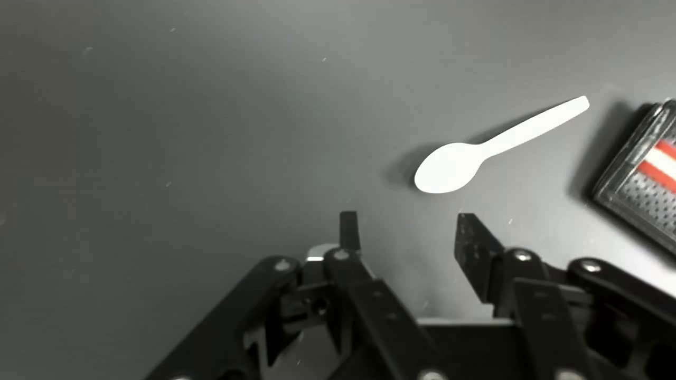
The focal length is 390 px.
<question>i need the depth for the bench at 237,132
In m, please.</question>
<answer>Approximately 0.286 metres</answer>
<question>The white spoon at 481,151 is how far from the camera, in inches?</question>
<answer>Approximately 11.4 inches</answer>
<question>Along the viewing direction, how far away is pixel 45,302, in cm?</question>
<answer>Approximately 28.3 centimetres</answer>
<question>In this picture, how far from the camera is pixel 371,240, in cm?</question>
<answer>Approximately 29.1 centimetres</answer>
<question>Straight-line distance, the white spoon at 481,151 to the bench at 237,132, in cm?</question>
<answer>Approximately 18.2 centimetres</answer>
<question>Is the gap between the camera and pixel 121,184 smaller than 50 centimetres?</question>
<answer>Yes</answer>
